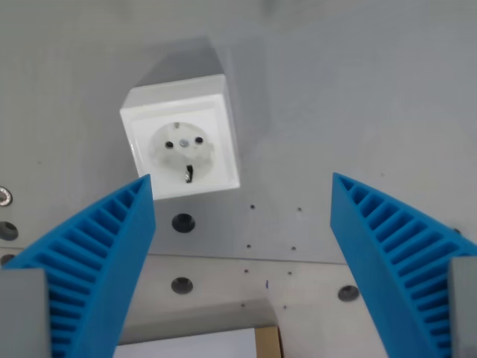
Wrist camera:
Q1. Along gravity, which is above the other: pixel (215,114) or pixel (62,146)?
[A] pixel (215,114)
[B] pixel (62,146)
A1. A

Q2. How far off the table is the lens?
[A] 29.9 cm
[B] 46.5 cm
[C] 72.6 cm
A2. A

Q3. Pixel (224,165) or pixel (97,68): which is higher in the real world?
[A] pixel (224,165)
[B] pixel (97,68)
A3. A

